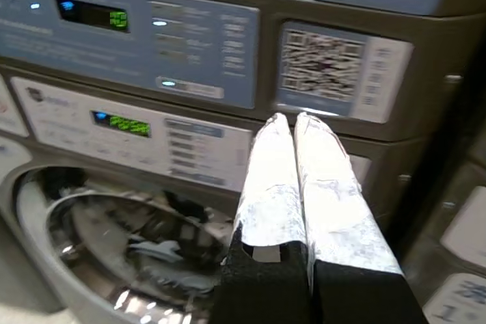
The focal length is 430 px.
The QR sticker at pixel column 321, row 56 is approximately 2.6 inches in width.
